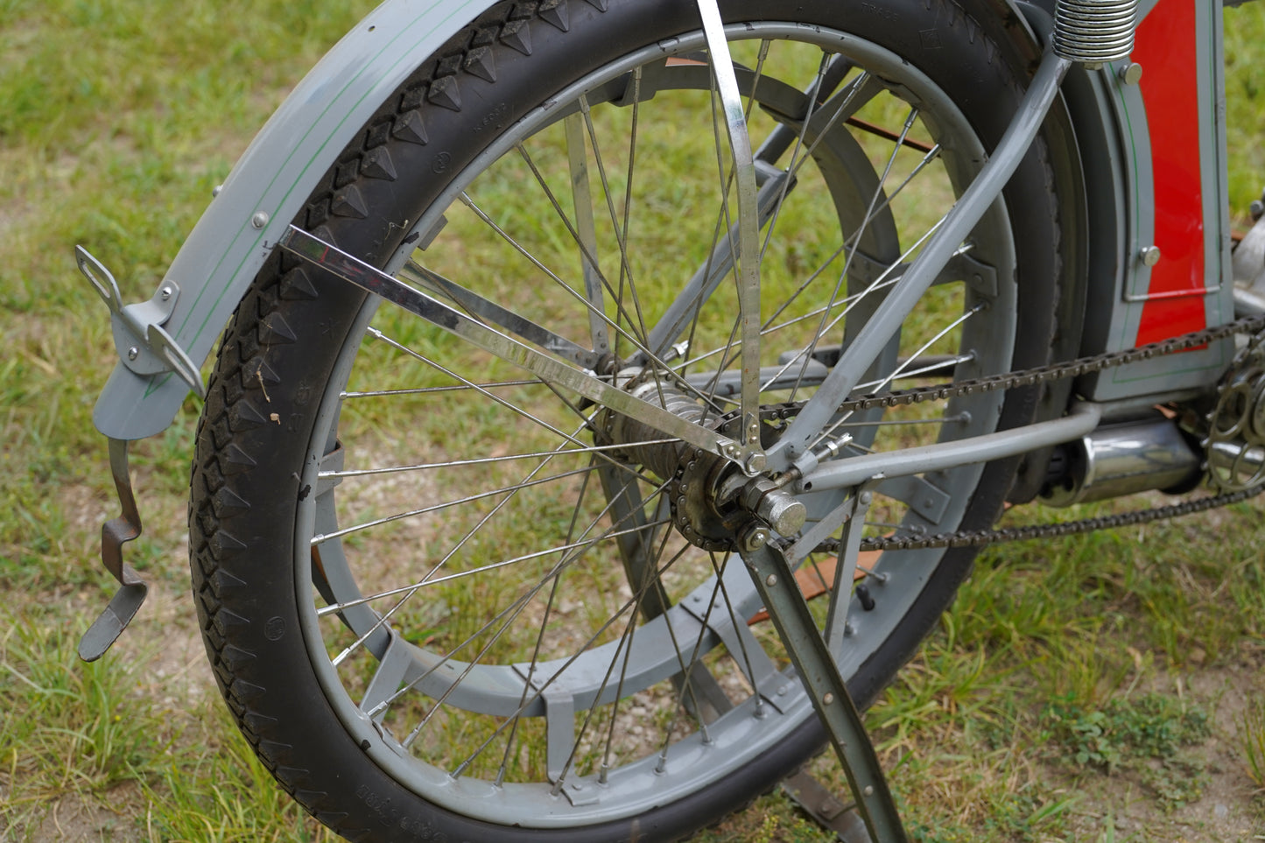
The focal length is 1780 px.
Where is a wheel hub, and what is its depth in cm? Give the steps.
Location: (705, 474)
Edges: (628, 390), (790, 534)
Size in the image = √((790 − 628)² + (534 − 390)²) = 217 px
Real size ≈ 12.5 cm
Depth = focal length × real size ÷ size in the image = 1780 × 12.5 ÷ 217 = 102.5 cm
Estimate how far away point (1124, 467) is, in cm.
117.8
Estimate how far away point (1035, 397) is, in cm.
114.3
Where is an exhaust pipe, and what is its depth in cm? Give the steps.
Location: (1123, 463)
Edges: (1046, 482), (1198, 450)
Size in the image = √((1198 − 1046)² + (482 − 450)²) = 155 px
Real size ≈ 10.3 cm
Depth = focal length × real size ÷ size in the image = 1780 × 10.3 ÷ 155 = 118.3 cm
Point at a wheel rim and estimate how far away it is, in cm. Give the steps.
Location: (611, 493)
Edges: (397, 777), (915, 75)
Size in the image = √((915 − 397)² + (777 − 75)²) = 872 px
Real size ≈ 58.5 cm
Depth = focal length × real size ÷ size in the image = 1780 × 58.5 ÷ 872 = 119.4 cm
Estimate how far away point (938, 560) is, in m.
1.186
